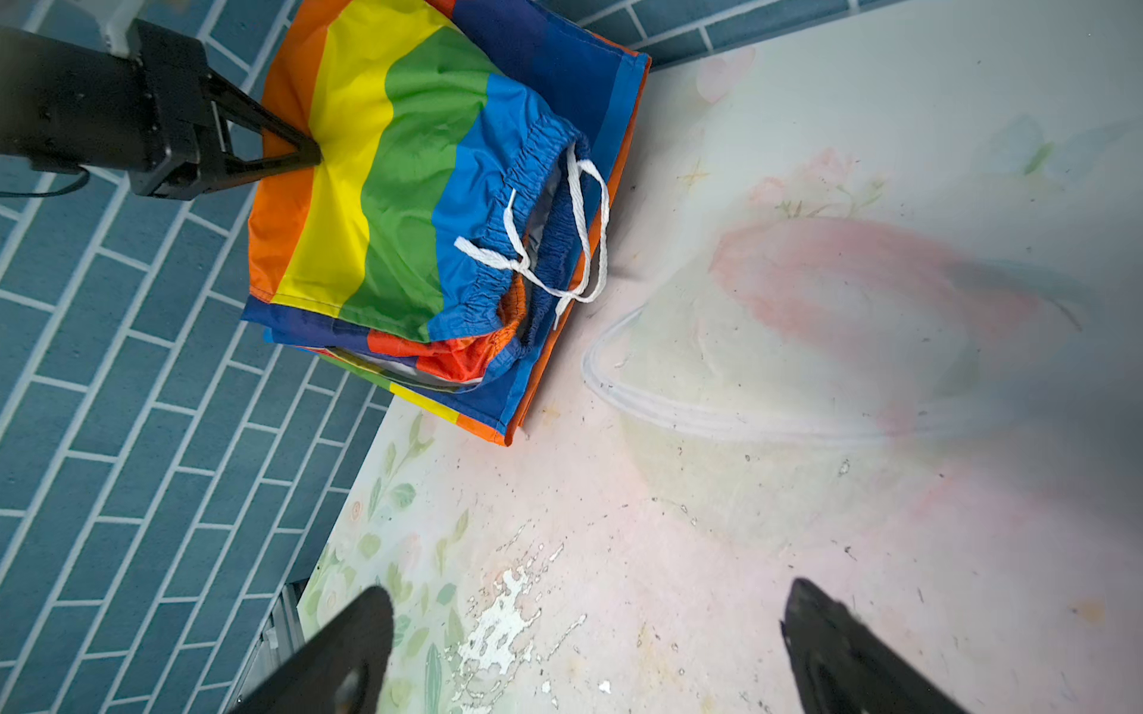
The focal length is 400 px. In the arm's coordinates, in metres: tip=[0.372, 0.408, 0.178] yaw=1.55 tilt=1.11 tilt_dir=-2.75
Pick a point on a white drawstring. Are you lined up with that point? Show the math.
White drawstring: pixel (486, 256)
Spot straight below the gripper: (774, 603)
Error right in the picture ≈ -0.113 m
Error up in the picture ≈ 0.198 m
Picture right, in the arm's axes = (cos(yaw), sin(yaw)) = (cos(1.55), sin(1.55)) = (0.021, 1.000)
Picture up, in the arm's axes = (-sin(yaw), cos(yaw)) = (-1.000, 0.021)
Move = error right × picture right + error up × picture up = -0.113 × (0.021, 1.000) + 0.198 × (-1.000, 0.021) = (-0.200, -0.109) m
New position = tip + move = (0.372, 0.408) + (-0.200, -0.109) = (0.172, 0.299) m
Distance to move = √((-0.200)² + (-0.109)²) = 0.228 m
Lined up (within 0.02 m)? 0.228 ≥ 0.02, so no
